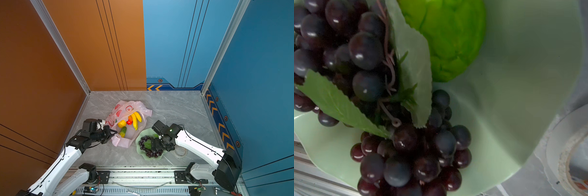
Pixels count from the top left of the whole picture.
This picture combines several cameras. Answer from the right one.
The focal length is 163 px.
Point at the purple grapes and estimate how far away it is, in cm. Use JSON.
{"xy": [398, 163], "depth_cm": 10.0}
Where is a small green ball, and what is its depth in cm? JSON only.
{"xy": [446, 26], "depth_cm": 9.2}
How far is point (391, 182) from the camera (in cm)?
10.0
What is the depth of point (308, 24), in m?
0.098
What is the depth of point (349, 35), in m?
0.102
